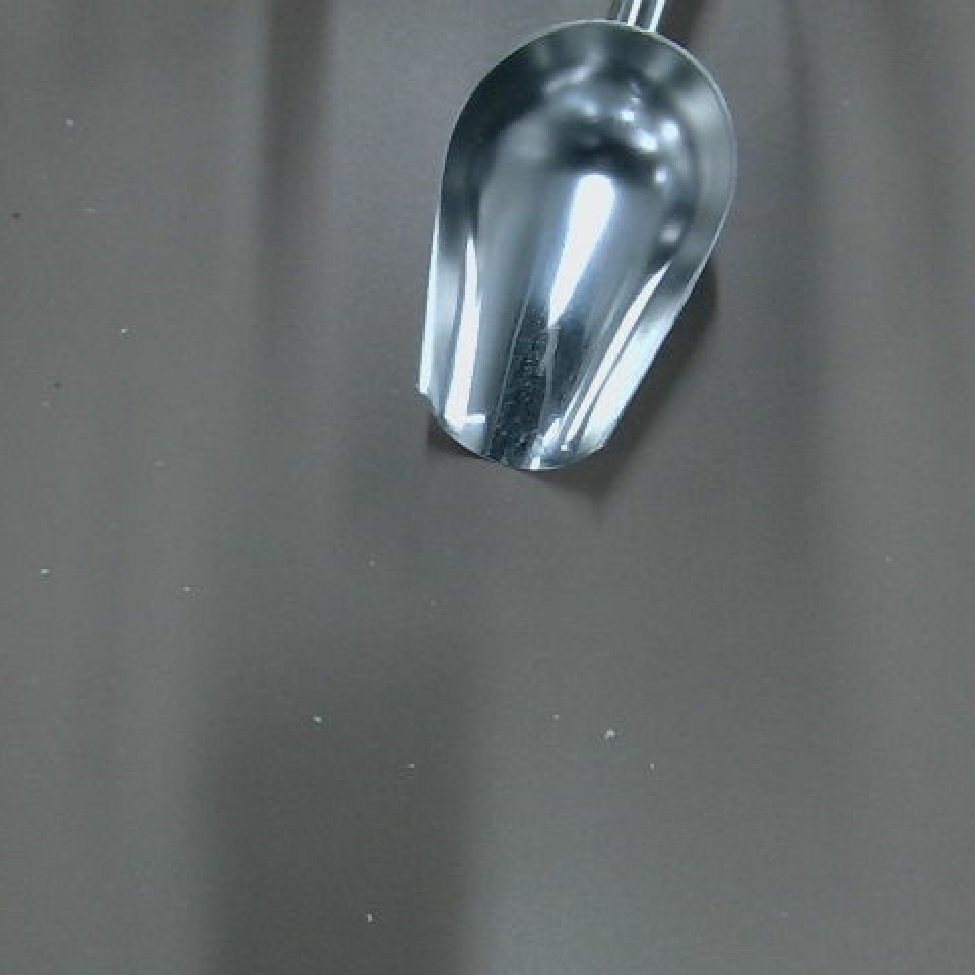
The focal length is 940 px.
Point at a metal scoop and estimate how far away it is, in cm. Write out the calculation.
Location: (590, 181)
Endpoints: (446, 164), (691, 287)
Span in pixels = √((691 − 446)² + (287 − 164)²) = 274 px
Actual span ≈ 9.3 cm
Distance from the camera = focal length × actual span ÷ span in pixels = 940 × 9.3 ÷ 274 = 31.9 cm
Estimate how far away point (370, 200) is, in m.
0.360
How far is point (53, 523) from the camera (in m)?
0.356
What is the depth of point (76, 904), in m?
0.336
